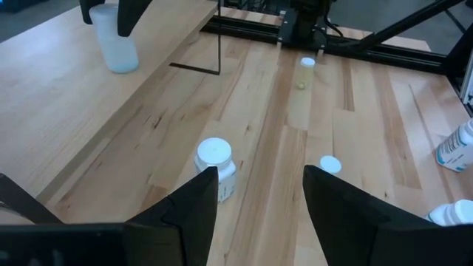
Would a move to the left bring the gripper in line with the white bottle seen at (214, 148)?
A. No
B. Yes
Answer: B
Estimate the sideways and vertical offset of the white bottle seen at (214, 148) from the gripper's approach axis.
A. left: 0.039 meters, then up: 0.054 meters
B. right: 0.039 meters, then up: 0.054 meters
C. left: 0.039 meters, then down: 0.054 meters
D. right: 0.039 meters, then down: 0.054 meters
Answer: C
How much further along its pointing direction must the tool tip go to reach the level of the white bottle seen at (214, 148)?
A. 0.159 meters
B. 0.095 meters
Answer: A
